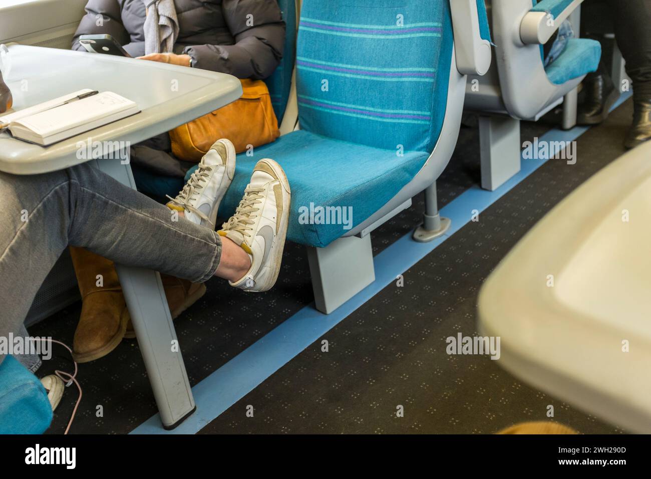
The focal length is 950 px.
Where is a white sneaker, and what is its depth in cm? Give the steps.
Pixel: (262, 225)
Endpoints: (255, 291), (268, 160)
Size in the image = √((268 − 255)² + (291 − 160)²) = 132 px
Actual size ≈ 25.8 cm
Distance from the camera = focal length × actual size ÷ size in the image = 950 × 25.8 ÷ 132 = 185.7 cm
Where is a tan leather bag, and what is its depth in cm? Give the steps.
Pixel: (229, 125)
Endpoints: (172, 150), (272, 106)
Size in the image = √((272 − 172)² + (150 − 106)²) = 109 px
Actual size ≈ 24.0 cm
Distance from the camera = focal length × actual size ÷ size in the image = 950 × 24.0 ÷ 109 = 209.2 cm
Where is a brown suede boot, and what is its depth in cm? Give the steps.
Pixel: (97, 307)
Endpoints: (93, 253), (100, 356)
Size in the image = √((100 − 93)² + (356 − 253)²) = 103 px
Actual size ≈ 22.4 cm
Distance from the camera = focal length × actual size ÷ size in the image = 950 × 22.4 ÷ 103 = 206.6 cm
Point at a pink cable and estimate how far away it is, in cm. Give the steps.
Pixel: (68, 381)
Endpoints: (58, 340), (69, 429)
Size in the image = √((69 − 58)² + (429 − 340)²) = 90 px
Actual size ≈ 18.6 cm
Distance from the camera = focal length × actual size ÷ size in the image = 950 × 18.6 ÷ 90 = 196.3 cm
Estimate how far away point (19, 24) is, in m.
2.23
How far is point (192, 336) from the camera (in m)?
2.06
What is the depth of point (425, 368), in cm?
186.9
